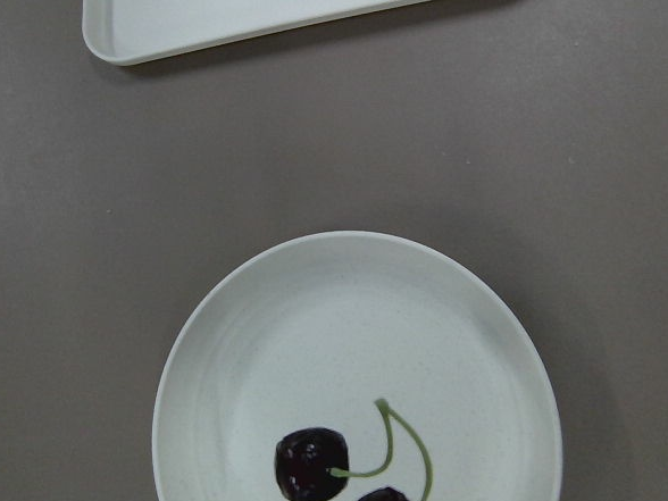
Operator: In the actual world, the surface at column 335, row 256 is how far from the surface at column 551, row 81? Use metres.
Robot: 0.154 metres.
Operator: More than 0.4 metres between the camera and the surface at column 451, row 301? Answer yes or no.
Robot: No.
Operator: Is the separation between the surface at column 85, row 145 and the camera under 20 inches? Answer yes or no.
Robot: Yes.
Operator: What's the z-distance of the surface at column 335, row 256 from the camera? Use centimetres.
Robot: 27.9 centimetres.
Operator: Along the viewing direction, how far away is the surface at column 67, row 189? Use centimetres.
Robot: 35.2 centimetres.
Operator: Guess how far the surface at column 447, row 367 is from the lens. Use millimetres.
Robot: 267 millimetres.
